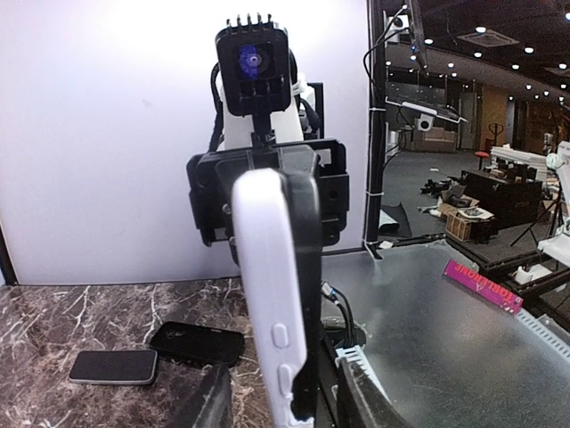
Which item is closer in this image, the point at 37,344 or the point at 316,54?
the point at 37,344

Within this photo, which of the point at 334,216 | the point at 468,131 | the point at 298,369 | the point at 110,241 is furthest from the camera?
the point at 468,131

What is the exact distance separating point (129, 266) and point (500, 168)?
166.03 inches

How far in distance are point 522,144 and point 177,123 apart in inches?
267.64

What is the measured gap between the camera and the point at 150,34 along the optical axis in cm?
53.5

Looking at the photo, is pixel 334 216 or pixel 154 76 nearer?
pixel 334 216

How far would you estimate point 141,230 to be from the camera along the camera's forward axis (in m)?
0.67

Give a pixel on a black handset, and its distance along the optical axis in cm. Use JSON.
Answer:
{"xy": [198, 343], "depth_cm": 45.1}

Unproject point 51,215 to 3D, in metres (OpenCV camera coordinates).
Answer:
(-0.566, -0.001, 0.618)

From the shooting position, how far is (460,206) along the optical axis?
297.2cm

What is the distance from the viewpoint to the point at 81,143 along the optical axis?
1.910 feet

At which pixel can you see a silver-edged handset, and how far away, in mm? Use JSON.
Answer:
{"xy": [114, 366], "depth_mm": 383}

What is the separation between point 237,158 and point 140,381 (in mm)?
370

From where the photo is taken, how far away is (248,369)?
40.9 centimetres

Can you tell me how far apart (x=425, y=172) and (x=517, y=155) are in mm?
1737

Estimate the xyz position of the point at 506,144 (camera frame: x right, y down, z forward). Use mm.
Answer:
(4765, -1491, 5027)

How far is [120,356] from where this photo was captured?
1.339 feet

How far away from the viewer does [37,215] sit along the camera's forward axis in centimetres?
61.1

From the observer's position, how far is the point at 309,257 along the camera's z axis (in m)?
0.07
